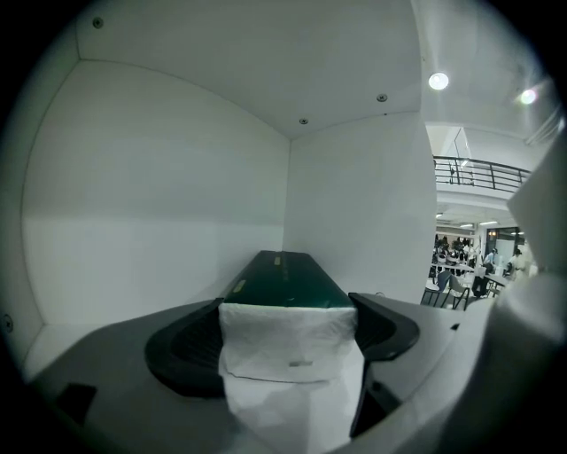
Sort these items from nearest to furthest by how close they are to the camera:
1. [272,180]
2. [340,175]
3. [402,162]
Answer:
1. [402,162]
2. [340,175]
3. [272,180]

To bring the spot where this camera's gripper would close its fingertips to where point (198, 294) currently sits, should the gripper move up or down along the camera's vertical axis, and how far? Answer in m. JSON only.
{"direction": "down", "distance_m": 0.029}

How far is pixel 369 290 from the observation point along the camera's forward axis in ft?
0.516

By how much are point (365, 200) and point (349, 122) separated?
13.3 cm

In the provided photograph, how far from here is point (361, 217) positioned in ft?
0.556

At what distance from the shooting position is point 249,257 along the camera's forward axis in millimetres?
198

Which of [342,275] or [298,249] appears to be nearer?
[342,275]

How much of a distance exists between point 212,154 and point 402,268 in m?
0.275

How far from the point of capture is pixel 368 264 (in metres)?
0.161

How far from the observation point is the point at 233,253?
0.176 m

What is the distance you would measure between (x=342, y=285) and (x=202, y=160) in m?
0.253

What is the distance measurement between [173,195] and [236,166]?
9.0 cm

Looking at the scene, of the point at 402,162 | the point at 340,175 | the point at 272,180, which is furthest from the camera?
the point at 272,180

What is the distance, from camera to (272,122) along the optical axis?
19.3 cm

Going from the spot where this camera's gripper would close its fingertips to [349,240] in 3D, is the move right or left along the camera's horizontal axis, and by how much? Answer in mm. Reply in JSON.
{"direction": "right", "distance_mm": 84}

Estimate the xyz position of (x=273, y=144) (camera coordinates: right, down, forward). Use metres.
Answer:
(-0.021, -0.148, 0.213)

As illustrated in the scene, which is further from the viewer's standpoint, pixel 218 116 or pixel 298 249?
pixel 298 249

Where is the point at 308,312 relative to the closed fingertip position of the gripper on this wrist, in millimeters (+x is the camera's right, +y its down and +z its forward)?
(7, 0, -34)

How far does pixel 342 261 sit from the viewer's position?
18.6 cm

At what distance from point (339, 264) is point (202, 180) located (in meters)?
0.215

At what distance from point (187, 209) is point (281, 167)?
6.82 inches

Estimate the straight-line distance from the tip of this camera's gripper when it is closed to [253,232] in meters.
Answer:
0.117

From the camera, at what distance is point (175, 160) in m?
0.109

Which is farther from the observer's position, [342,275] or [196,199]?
[342,275]

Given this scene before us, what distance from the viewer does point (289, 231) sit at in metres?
0.248

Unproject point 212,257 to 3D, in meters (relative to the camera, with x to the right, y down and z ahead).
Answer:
(-0.091, 0.036, 0.154)

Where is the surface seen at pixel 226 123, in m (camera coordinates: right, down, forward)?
(-0.079, -0.141, 0.143)
